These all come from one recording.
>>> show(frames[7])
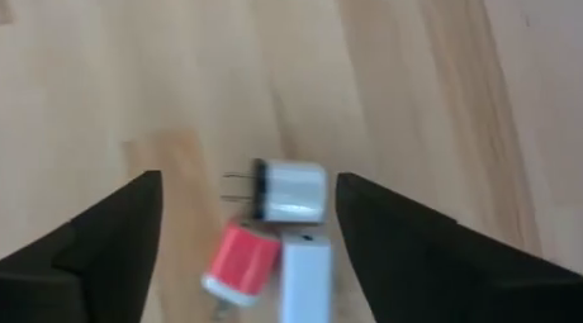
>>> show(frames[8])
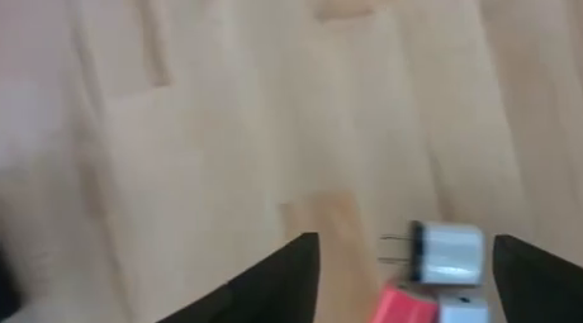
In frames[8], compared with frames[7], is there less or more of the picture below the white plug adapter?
less
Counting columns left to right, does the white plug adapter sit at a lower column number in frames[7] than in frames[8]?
yes
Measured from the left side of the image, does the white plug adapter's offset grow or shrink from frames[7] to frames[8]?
grow
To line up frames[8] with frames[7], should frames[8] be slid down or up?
up
